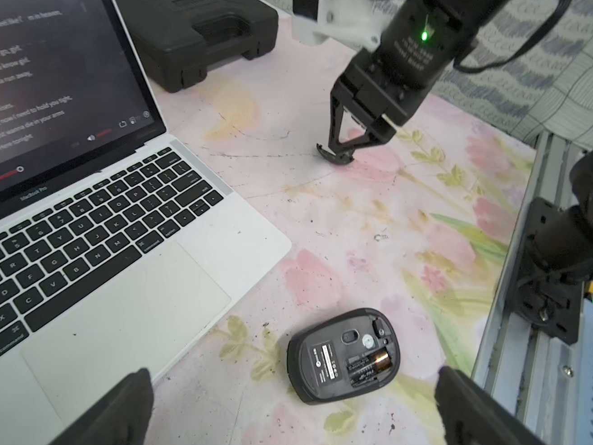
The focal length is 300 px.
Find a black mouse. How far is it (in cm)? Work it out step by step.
Pixel: (344, 357)
Endpoints: (289, 378), (396, 337)
Span in the image = sqrt((396 - 289)^2 + (378 - 337)^2) = 115 px
Real span ≈ 9.6 cm
Distance = focal length * real span / span in the image = 300 * 9.6 / 115 = 25.0 cm
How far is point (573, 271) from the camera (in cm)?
33.3
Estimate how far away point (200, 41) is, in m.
0.424
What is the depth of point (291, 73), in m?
0.535
